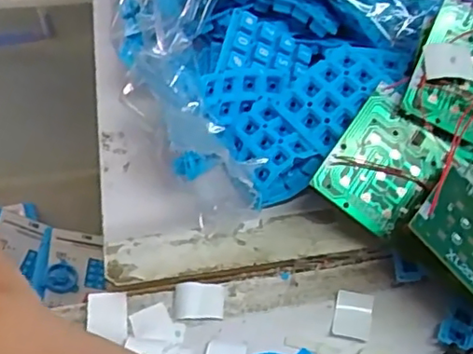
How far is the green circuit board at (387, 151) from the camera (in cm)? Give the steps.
Edges: (399, 95), (323, 196)
Physical span ≈ 7.0 cm
Span in the image = √((399 - 323)² + (196 - 95)²) = 126 px
Focal length ≈ 610 px
Distance from the camera = focal length × physical span / span in the image = 610 × 7.0 / 126 = 33.9 cm
